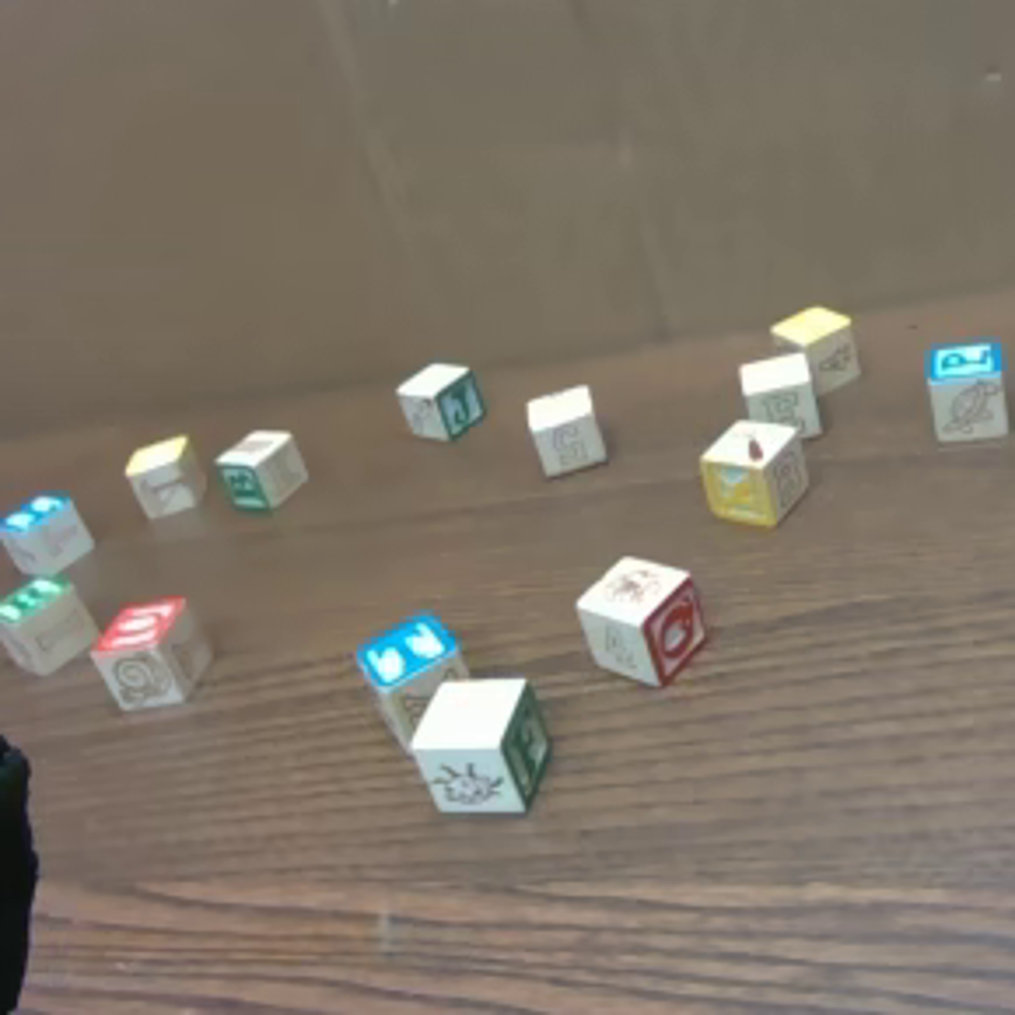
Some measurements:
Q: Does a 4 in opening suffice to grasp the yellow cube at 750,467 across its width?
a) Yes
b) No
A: a
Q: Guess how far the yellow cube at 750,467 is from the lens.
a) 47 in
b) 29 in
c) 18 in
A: c
